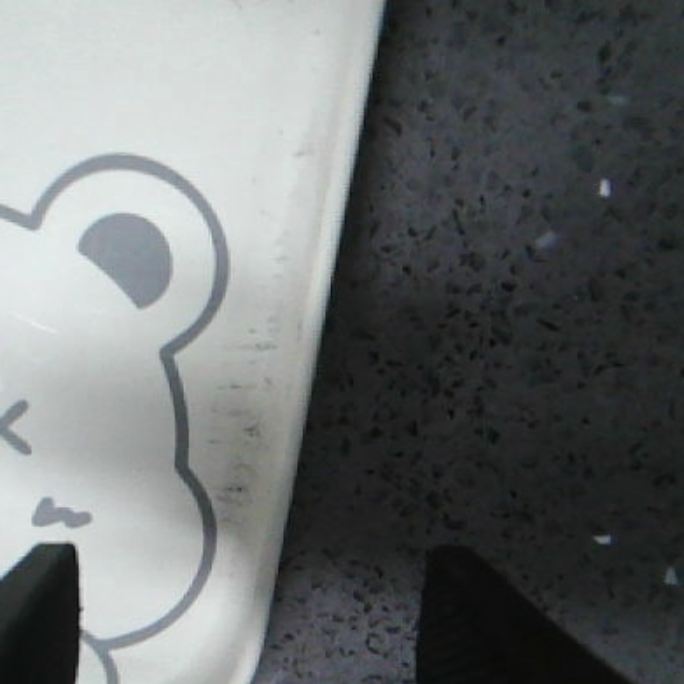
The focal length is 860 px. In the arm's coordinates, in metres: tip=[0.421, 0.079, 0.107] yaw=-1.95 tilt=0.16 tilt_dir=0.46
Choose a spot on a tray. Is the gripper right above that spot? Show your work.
Tray: pixel (16, 249)
Spot straight below the gripper: (275, 512)
Offset right in the picture ≈ -0.048 m
Offset up in the picture ≈ 0.044 m
Picture right, in the arm's axes = (cos(yaw), sin(yaw)) = (cos(-1.95), sin(-1.95)) = (-0.370, -0.929)
Picture up, in the arm's axes = (-sin(yaw), cos(yaw)) = (0.929, -0.370)
Move = offset right × picture right + offset up × picture up = -0.048 × (-0.370, -0.929) + 0.044 × (0.929, -0.370) = (0.059, 0.028) m
Target = tip + move = (0.421, 0.079) + (0.059, 0.028) = (0.480, 0.107) m
Length of the move = √(0.059² + 0.028²) = 0.065 m
Lined up (within 0.02 m)? 0.065 ≥ 0.02, so no
